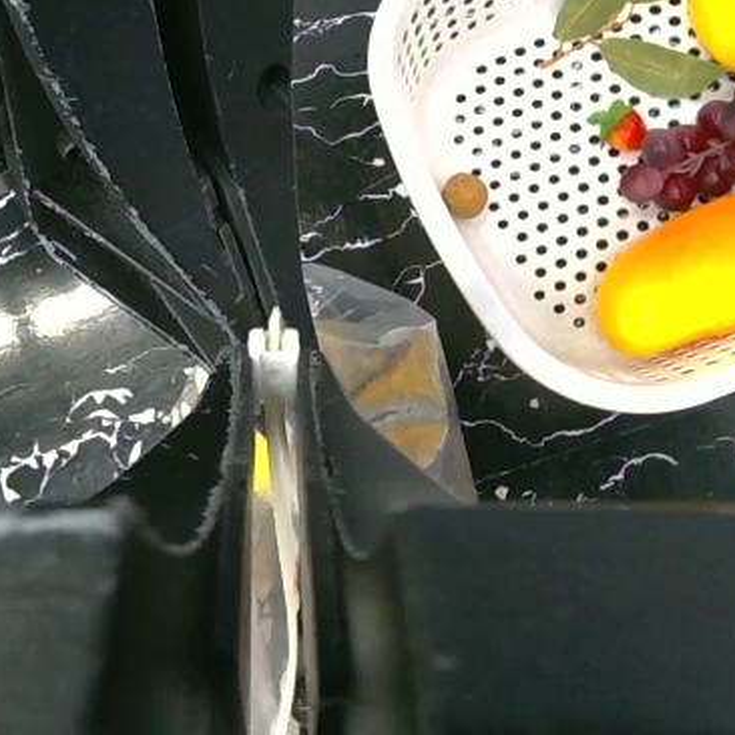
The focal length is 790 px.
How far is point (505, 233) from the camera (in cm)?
42.2
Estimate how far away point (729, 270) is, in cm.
35.0
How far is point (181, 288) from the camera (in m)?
0.156
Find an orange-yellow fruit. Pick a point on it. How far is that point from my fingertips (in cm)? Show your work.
Where the fingertips would meet: pixel (277, 364), depth ≈ 14.9 cm
Orange-yellow fruit: pixel (719, 272), depth ≈ 35.0 cm
Forward = object depth - fingertip depth = 35.0 - 14.9 = 20.1 cm
Right of the fingertips ≈ 19.6 cm
Down from the fingertips ≈ -1.5 cm
Straight-line distance = √(forward² + right² + down²) = √(20.1² + 19.6² + (-1.5)²) = 28.1 cm
